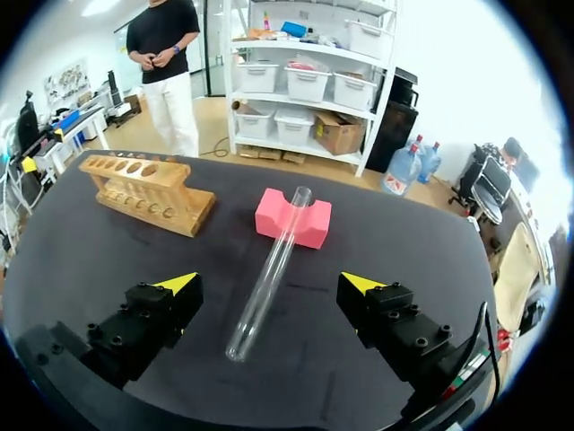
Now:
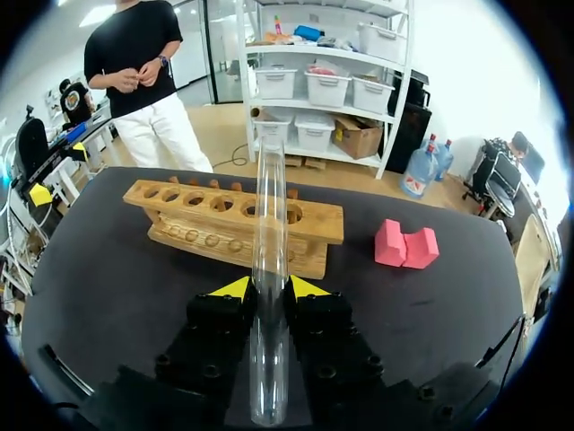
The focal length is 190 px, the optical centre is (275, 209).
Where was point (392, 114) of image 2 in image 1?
[374, 111]
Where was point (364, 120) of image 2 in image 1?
[346, 117]
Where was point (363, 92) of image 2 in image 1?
[344, 88]
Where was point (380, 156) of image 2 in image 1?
[361, 154]
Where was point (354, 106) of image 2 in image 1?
[334, 102]
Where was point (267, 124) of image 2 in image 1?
[248, 117]
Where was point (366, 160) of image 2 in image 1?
[346, 157]
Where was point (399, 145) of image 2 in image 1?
[382, 144]
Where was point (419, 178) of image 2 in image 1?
[400, 177]
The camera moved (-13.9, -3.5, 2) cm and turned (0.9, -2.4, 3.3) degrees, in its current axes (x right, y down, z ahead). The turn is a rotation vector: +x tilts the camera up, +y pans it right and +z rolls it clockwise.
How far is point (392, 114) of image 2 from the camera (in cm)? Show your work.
In image 1: (374, 111)
Lens distortion: too large to triangulate
Depth ≈ 112.0 cm
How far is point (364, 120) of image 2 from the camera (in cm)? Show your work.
In image 1: (346, 117)
Lens distortion: too large to triangulate
Depth ≈ 131.3 cm
